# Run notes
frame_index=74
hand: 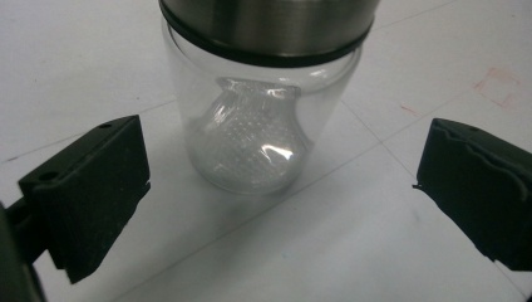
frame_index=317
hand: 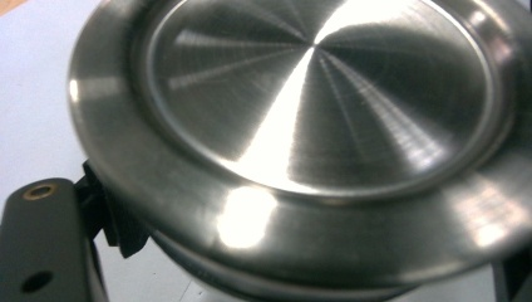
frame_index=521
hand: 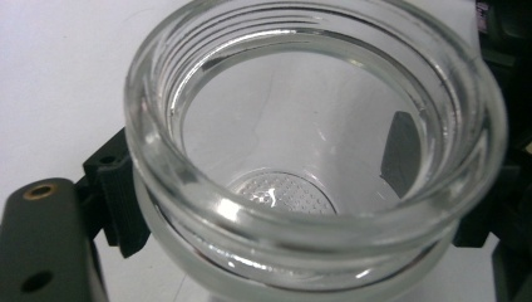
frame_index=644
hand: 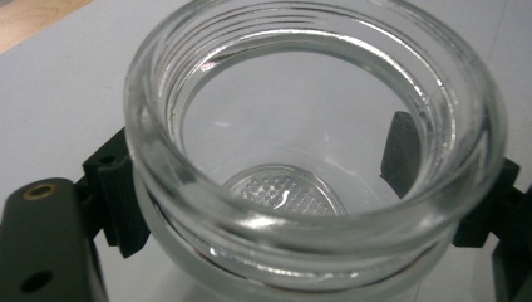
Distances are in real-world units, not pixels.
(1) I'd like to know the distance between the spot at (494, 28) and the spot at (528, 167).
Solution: about 129 mm
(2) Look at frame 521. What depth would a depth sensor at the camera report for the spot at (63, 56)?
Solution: about 245 mm
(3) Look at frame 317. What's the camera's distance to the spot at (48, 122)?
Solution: about 210 mm
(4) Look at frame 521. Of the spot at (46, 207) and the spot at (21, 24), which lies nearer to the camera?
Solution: the spot at (46, 207)
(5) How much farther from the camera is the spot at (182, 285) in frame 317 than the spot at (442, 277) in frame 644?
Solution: 36 mm
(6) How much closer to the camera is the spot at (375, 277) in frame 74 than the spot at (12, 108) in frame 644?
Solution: 35 mm
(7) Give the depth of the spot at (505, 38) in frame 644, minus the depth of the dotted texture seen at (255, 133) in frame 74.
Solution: 39 mm
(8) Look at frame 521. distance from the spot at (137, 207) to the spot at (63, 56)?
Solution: about 245 mm
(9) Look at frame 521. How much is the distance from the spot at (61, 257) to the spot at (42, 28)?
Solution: about 308 mm
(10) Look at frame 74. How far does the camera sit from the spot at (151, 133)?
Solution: about 163 mm
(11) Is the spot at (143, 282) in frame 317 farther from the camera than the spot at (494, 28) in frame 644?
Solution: nope
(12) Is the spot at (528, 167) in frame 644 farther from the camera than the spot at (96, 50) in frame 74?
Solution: nope
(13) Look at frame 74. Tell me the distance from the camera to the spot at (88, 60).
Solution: about 188 mm
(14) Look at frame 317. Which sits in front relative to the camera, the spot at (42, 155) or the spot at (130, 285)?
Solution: the spot at (130, 285)
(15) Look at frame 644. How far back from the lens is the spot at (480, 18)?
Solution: about 223 mm
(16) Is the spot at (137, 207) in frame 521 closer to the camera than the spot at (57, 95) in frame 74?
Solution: yep
